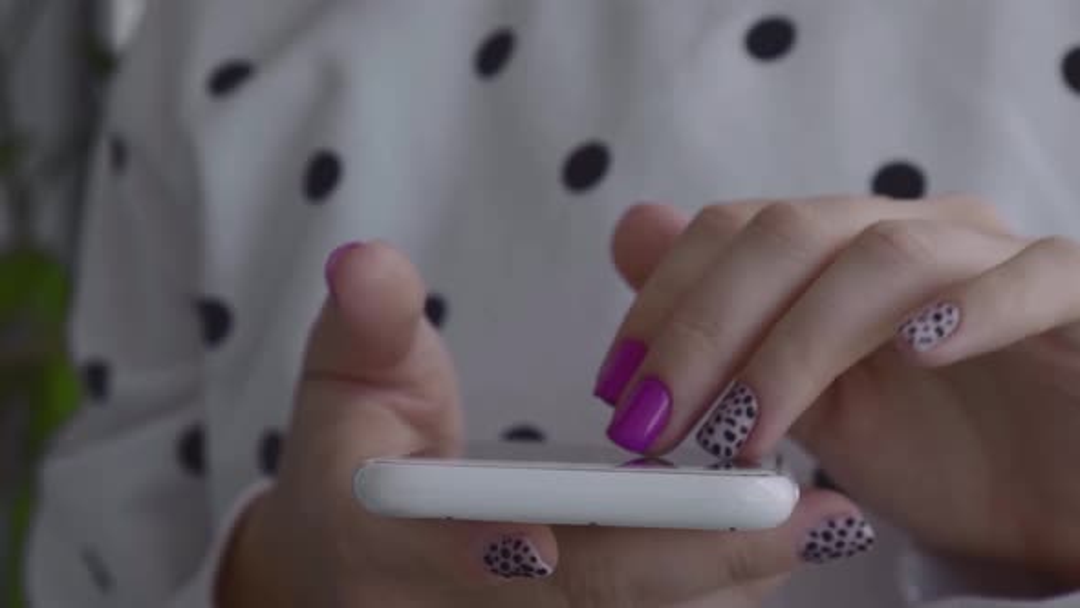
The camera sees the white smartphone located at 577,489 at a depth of 0.31 metres.
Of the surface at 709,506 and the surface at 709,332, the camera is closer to the surface at 709,506.
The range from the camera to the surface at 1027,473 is 0.42 metres.
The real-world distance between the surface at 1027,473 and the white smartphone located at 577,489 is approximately 0.15 metres.
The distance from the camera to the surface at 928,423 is 0.42 metres.
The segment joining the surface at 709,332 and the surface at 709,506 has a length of 0.07 metres.
